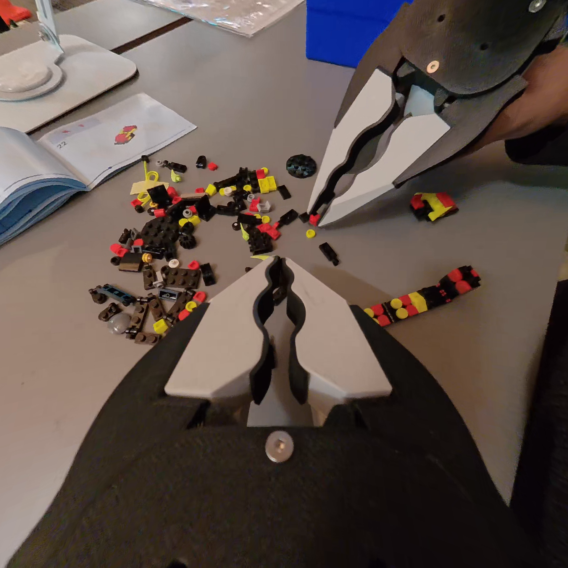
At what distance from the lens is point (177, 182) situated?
0.777ft

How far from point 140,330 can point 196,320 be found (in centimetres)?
11.2

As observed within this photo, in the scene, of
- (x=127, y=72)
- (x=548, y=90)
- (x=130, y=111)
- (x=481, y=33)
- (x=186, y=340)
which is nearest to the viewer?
(x=186, y=340)

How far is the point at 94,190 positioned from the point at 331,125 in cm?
26.3

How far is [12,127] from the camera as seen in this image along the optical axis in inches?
10.14

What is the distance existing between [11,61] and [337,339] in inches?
20.88

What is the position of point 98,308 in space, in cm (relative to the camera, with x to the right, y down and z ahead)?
(-14.0, 1.8, 18.0)

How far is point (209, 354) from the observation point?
0.246 ft

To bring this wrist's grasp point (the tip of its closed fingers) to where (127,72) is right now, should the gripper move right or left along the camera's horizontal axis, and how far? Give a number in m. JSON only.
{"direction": "left", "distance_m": 0.203}

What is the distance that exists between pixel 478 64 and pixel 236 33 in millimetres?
408

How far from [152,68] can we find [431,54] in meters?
0.36

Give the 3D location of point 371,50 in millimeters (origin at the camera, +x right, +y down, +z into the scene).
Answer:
(57, -153, 156)

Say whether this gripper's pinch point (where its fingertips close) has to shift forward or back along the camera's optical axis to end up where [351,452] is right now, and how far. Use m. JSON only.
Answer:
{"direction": "back", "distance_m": 0.103}

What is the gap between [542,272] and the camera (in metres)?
0.20

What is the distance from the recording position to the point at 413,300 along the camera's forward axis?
179 mm

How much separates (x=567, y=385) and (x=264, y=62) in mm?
463

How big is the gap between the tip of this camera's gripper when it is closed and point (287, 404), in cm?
9.4

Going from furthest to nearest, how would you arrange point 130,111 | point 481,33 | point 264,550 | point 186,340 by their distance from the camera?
point 130,111, point 481,33, point 186,340, point 264,550

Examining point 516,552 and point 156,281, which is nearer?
point 516,552

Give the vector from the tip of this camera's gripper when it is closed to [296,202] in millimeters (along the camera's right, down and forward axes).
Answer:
(12, -65, 78)

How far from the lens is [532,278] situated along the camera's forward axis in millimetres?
202

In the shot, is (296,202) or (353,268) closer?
(353,268)

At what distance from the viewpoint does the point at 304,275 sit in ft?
0.38

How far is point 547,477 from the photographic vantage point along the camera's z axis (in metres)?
0.12

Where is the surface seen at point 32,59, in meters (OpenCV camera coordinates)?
(-0.326, -0.292, 0.310)

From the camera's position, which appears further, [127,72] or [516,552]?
[127,72]

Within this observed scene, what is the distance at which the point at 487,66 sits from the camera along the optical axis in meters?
0.12
